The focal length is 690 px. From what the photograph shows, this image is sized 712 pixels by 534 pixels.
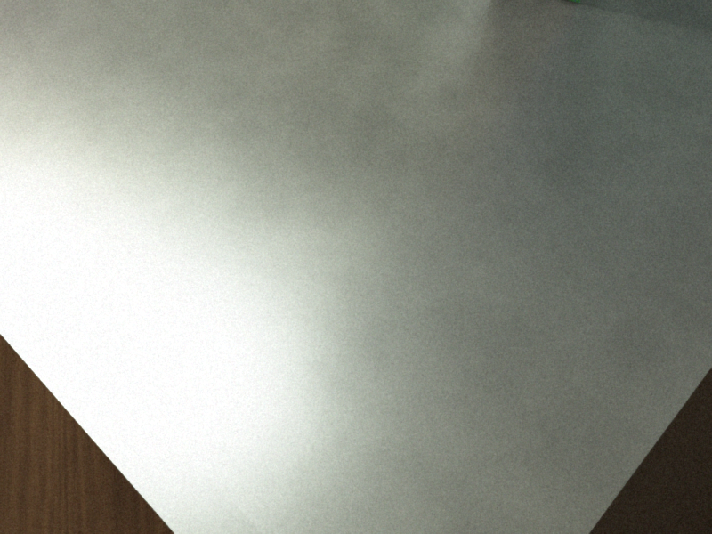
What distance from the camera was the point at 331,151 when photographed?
25.4cm

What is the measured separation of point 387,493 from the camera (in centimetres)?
19.4

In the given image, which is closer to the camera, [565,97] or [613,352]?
[613,352]

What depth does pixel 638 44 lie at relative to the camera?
0.939ft

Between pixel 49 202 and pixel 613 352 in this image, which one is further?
pixel 49 202

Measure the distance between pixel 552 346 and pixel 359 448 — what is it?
6.9cm

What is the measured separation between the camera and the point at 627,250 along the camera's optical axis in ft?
0.775

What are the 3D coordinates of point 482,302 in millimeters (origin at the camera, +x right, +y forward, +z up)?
(41, 225, -11)

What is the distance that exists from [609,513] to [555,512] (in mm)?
103

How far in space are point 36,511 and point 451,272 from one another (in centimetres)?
47.6

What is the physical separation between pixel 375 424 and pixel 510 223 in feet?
0.283

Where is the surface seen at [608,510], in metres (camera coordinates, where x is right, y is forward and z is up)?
(0.102, 0.280, -0.099)

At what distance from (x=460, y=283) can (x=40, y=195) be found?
148 mm

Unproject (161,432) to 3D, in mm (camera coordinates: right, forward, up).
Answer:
(-56, 200, -48)

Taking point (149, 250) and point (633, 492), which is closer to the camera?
point (149, 250)

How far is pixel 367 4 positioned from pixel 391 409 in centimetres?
17.7

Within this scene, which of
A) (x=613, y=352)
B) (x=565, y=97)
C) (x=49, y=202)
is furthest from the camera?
(x=565, y=97)

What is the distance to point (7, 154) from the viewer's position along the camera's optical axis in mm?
249

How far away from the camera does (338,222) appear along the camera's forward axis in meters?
0.239

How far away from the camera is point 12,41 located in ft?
0.909

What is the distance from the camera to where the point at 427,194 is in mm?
245

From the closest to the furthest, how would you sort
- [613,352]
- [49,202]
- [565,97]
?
[613,352], [49,202], [565,97]

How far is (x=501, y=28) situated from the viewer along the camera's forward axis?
288 mm
